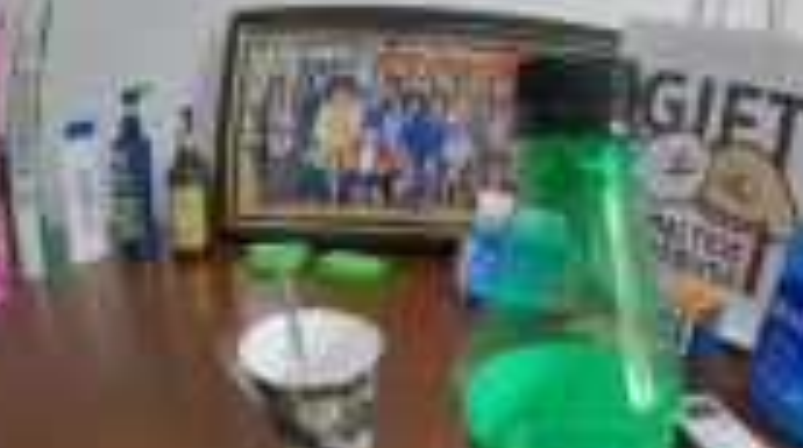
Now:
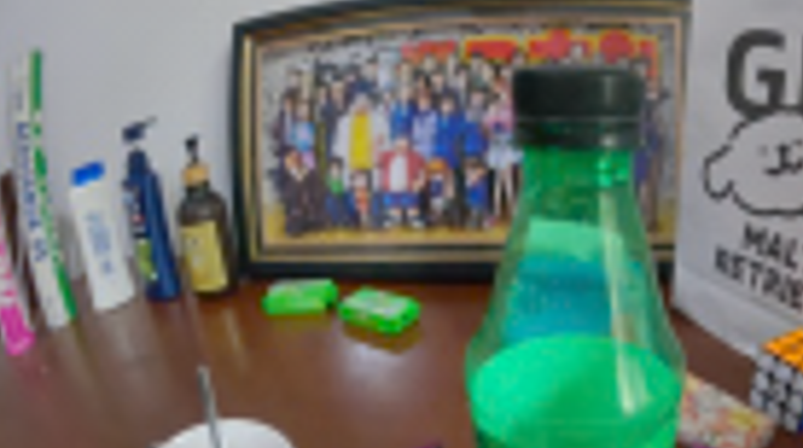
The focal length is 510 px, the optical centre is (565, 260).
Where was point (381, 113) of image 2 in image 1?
[357, 106]
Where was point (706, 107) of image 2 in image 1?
hidden
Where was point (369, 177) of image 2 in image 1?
[341, 159]
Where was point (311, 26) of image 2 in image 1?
[301, 23]
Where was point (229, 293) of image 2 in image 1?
[205, 253]
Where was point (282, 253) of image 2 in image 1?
[255, 220]
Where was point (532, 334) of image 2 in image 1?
moved
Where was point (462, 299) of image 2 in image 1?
[421, 266]
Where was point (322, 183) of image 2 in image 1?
[299, 161]
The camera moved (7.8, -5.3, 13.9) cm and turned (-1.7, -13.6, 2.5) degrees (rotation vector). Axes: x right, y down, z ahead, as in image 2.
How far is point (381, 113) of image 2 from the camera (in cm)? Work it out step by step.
Same point in image 1: (357, 106)
Lens distortion: too large to triangulate
Estimated depth: about 57.1 cm
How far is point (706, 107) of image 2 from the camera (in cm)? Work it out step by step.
Same point in image 1: hidden, so can't triangulate
Estimated depth: about 44.4 cm
